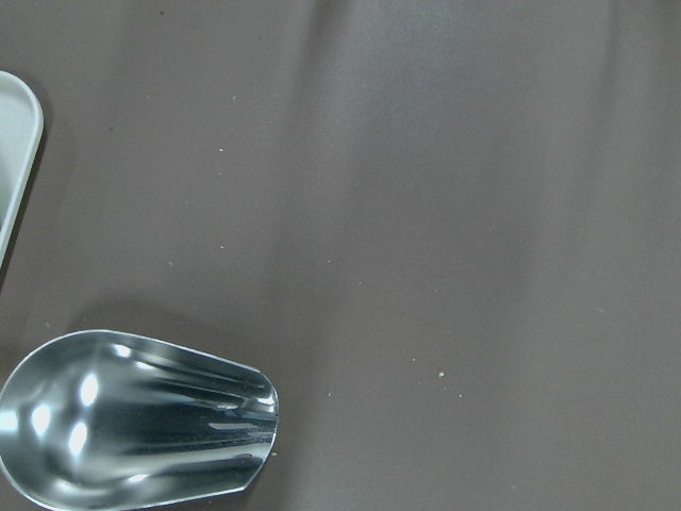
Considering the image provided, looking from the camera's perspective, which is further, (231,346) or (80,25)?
(80,25)

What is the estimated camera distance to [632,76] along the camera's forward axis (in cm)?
32.6

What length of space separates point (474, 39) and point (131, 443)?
1.093 ft

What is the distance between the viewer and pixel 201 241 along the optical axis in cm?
31.6

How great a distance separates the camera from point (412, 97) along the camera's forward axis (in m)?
0.325

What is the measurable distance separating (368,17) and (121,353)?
26.5 cm

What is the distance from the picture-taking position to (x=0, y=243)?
1.001 ft

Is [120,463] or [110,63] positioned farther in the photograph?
[110,63]

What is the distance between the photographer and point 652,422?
0.996 ft

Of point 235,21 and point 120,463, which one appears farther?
point 235,21

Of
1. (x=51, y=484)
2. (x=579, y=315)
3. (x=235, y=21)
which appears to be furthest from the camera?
(x=235, y=21)

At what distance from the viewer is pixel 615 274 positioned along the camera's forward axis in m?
0.313

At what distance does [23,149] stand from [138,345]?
156 millimetres

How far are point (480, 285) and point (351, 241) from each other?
0.087 meters

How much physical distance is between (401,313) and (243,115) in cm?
16.5

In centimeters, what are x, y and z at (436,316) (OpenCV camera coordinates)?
(6.0, 4.0, 31.0)

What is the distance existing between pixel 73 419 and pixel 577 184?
339 mm

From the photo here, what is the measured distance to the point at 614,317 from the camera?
1.019 feet

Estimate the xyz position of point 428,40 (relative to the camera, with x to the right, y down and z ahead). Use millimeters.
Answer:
(58, -143, 329)

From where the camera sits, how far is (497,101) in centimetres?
32.5

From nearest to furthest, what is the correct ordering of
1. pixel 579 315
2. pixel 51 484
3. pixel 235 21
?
pixel 51 484 < pixel 579 315 < pixel 235 21

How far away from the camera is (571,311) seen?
31.1 centimetres

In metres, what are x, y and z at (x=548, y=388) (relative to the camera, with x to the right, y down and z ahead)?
(0.128, 0.083, 0.306)
